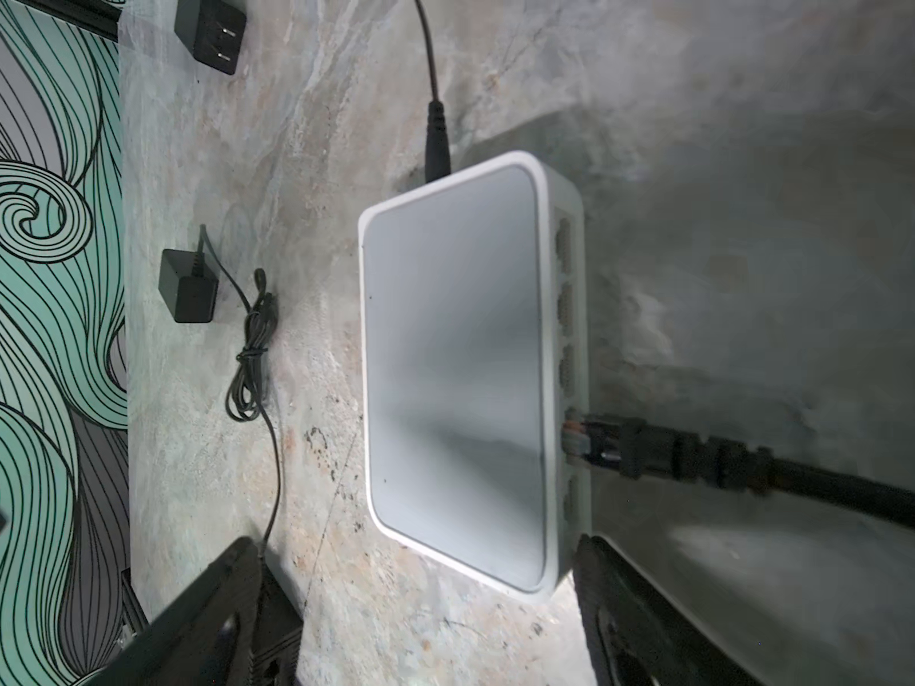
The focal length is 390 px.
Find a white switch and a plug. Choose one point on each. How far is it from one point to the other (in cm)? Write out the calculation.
White switch: at (457, 368), depth ≈ 10.4 cm
Plug: at (602, 445), depth ≈ 8.7 cm
Difference in the image plane ≈ 3.4 cm
Depth difference = 10.4 - 8.7 = 1.7 cm
Distance = sqrt(difference in the image plane^2 + depth difference^2) = sqrt(3.4^2 + 1.7^2) = 3.8 cm
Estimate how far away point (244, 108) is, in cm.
24.8
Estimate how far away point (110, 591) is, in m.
0.56
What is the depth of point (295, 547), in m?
0.22
